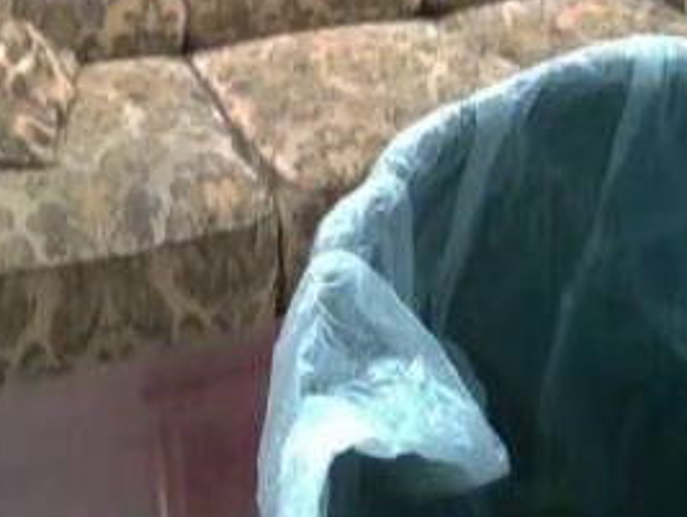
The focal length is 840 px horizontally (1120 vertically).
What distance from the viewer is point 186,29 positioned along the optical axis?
168.7 cm

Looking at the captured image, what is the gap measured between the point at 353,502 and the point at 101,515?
499 millimetres

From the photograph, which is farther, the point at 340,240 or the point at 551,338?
the point at 551,338

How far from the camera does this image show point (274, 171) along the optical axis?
1.270 meters

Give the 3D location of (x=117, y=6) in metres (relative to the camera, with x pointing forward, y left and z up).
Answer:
(1.615, 0.454, 0.377)

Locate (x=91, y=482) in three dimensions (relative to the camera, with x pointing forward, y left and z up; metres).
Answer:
(0.668, 0.210, -0.138)

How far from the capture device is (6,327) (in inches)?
43.18

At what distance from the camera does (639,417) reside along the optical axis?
0.298m

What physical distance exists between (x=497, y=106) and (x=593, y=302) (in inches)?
2.45

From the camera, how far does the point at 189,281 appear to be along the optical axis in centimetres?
118.4

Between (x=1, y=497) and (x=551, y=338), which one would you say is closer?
(x=551, y=338)

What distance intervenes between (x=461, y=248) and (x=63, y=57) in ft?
4.503

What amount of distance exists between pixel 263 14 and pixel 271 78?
0.256 meters

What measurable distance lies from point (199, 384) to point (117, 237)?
418 millimetres

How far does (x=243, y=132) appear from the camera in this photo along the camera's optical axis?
138.2 cm

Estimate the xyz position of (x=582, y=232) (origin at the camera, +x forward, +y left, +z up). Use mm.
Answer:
(276, -74, 6)

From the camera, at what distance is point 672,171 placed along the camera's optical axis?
0.267 meters

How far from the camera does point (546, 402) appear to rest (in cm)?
29.5

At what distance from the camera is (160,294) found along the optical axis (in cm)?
117.1

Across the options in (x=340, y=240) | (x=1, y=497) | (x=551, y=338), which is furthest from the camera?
(x=1, y=497)

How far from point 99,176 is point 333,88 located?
45.1 centimetres

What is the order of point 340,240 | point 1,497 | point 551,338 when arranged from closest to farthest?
point 340,240, point 551,338, point 1,497
